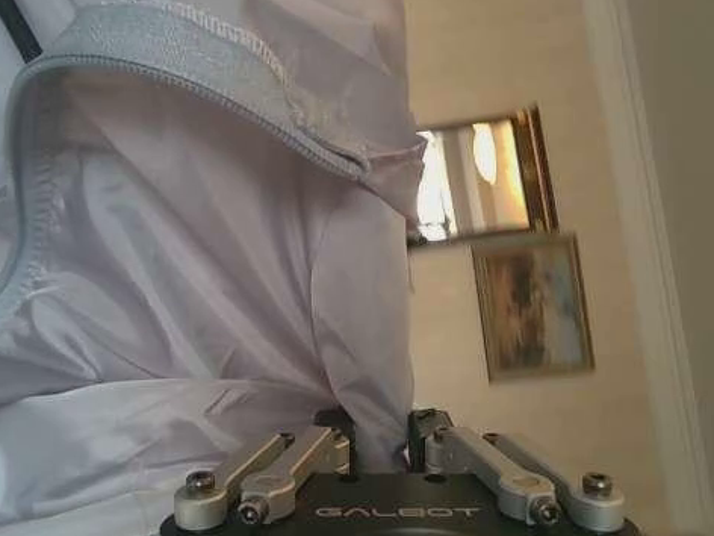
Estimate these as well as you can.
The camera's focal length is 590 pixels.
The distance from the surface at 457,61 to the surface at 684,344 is 215 cm.
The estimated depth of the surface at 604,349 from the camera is 348 cm.
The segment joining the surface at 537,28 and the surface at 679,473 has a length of 278 cm.
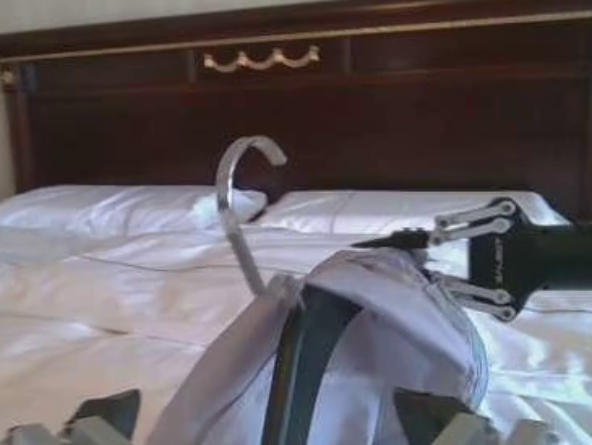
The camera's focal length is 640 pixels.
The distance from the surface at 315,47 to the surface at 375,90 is 21 cm.
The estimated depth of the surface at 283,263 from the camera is 112 cm.
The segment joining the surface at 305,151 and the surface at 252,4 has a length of 47 cm.
